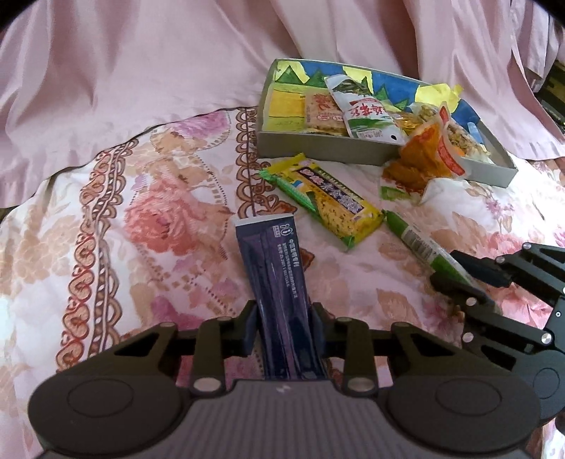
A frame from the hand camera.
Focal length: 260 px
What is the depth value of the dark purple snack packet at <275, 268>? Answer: 157 mm
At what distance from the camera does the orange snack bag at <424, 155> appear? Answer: 208 mm
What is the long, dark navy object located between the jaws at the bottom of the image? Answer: It is a wrapped bar in a dark navy wrapper.
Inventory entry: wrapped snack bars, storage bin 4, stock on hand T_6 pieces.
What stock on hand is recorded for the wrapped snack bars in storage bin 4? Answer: T_6 pieces
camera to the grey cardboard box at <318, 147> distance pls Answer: 251 mm
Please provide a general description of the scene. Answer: Several wrapped items lie on a cloth-covered surface, and an open grey-sided box holding further packages stands at the back. Black gripper jaws are positioned around one item in the foreground, while another black gripper at the right holds a green one. Plain pink fabric hangs in folds behind the surface.
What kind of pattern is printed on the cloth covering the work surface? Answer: Flowers and scrollwork
